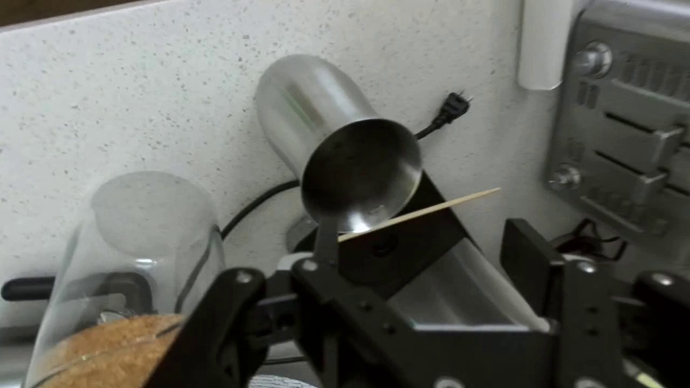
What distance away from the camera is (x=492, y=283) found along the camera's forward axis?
0.465 meters

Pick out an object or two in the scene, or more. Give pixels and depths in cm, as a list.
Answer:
- wooden stick (428, 210): 44.5 cm

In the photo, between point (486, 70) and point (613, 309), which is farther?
point (486, 70)

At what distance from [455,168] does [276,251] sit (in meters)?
0.239

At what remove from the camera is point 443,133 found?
0.453 meters

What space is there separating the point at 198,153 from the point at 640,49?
0.418 m

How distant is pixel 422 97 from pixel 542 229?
0.354 metres

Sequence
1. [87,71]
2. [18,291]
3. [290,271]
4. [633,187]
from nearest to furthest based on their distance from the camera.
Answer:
[290,271]
[87,71]
[18,291]
[633,187]

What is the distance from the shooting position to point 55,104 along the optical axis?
0.309 metres

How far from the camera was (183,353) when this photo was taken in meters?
0.084

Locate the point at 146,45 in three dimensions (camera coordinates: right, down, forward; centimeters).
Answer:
(-15.9, -11.9, 31.1)

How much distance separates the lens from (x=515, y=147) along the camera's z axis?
508 mm

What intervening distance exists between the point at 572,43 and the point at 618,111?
86 mm

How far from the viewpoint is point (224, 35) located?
1.067 feet

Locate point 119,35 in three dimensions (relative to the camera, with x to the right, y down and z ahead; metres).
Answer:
(-0.174, -0.122, 0.301)

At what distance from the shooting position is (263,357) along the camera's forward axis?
4.47 inches

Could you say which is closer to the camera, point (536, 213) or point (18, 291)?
point (18, 291)

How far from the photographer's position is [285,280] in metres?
0.120
